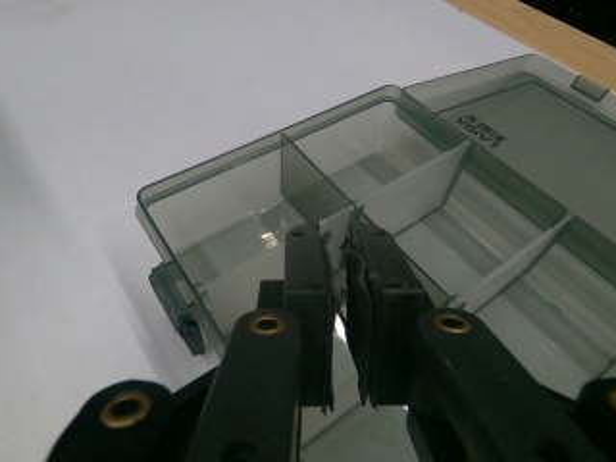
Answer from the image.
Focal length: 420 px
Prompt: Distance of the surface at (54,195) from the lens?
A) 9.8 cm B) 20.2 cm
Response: B

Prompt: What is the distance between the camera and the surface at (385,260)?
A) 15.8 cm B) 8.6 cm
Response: B

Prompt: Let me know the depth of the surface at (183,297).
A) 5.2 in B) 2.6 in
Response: A

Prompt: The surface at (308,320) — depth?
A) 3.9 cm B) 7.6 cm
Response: B

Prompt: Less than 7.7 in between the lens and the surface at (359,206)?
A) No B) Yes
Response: B

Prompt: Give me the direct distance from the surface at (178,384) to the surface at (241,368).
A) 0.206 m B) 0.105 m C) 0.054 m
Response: B

